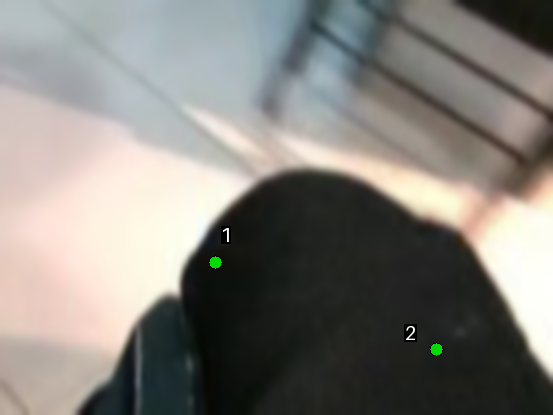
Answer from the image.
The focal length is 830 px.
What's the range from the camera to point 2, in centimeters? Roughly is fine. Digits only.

9

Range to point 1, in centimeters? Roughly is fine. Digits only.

11

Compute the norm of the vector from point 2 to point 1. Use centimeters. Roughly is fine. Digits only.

3

